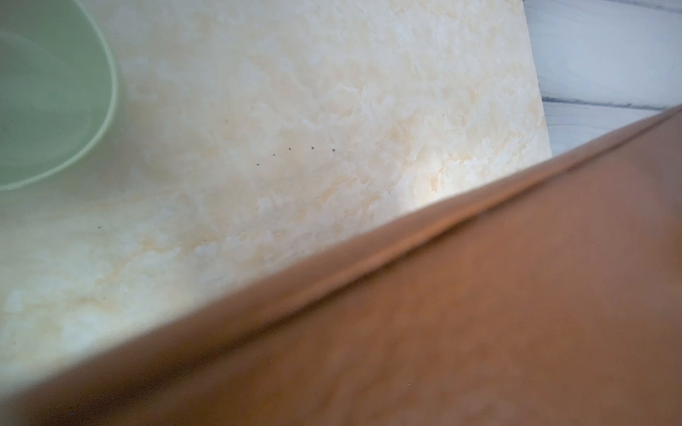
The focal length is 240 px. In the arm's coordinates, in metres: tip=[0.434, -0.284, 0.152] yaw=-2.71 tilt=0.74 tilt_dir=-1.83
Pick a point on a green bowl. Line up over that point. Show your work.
Green bowl: pixel (69, 73)
Where the gripper would land: (273, 297)
Gap right in the image ≈ -0.120 m
Gap up in the image ≈ 0.134 m
Image right, in the arm's axes = (cos(yaw), sin(yaw)) = (cos(-2.71), sin(-2.71)) = (-0.908, -0.418)
Image up, in the arm's axes = (-sin(yaw), cos(yaw)) = (0.418, -0.908)
Move = gap right × image right + gap up × image up = -0.120 × (-0.908, -0.418) + 0.134 × (0.418, -0.908) = (0.165, -0.072) m
New position = tip + move = (0.434, -0.284) + (0.165, -0.072) = (0.599, -0.356) m
Length of the move = √(0.165² + (-0.072)²) = 0.180 m
Lined up already (within 0.02 m)? 0.180 ≥ 0.02, so no
